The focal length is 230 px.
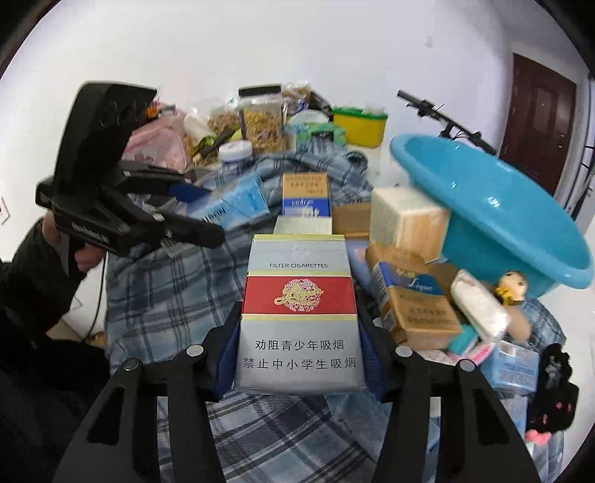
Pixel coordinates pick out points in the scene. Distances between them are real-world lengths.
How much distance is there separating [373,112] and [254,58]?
0.445m

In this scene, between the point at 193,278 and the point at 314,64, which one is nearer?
the point at 193,278

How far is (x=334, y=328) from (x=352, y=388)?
2.6 centimetres

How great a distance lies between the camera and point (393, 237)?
0.586 feet

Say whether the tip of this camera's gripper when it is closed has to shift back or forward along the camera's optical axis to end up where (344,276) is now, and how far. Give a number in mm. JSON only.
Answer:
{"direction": "back", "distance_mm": 23}

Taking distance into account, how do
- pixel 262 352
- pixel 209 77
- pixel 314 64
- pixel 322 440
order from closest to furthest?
pixel 262 352
pixel 322 440
pixel 209 77
pixel 314 64

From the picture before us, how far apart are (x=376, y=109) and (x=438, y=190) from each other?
44.9 centimetres

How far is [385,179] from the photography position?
1.259 ft

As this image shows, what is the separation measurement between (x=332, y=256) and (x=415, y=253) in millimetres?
104

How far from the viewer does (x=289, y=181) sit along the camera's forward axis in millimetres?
253

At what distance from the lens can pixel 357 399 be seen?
111 millimetres

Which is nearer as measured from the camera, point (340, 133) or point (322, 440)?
point (322, 440)

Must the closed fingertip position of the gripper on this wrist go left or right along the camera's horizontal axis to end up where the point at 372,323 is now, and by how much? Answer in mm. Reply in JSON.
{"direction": "right", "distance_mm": 31}

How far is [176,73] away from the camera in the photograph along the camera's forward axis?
0.475 metres

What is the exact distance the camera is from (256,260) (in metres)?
0.115

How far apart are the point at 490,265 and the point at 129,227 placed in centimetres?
27.5

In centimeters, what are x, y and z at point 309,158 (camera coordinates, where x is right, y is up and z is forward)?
(2.0, 13.6, 32.4)

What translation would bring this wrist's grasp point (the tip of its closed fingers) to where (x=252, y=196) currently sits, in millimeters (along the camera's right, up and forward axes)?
(-29, 70, 14)

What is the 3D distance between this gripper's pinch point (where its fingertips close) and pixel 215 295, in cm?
10.4

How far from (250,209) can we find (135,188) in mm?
120

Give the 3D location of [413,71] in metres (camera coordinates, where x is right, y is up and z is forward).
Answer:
(0.637, 0.968, 0.839)

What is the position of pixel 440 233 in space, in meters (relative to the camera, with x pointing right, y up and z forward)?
(0.124, 0.013, 0.169)

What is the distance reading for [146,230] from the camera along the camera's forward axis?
0.118m

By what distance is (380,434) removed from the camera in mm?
92

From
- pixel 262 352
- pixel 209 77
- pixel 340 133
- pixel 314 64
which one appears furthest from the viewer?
pixel 314 64

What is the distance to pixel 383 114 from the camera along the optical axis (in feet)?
1.560

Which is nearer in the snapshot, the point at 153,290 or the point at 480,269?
the point at 480,269
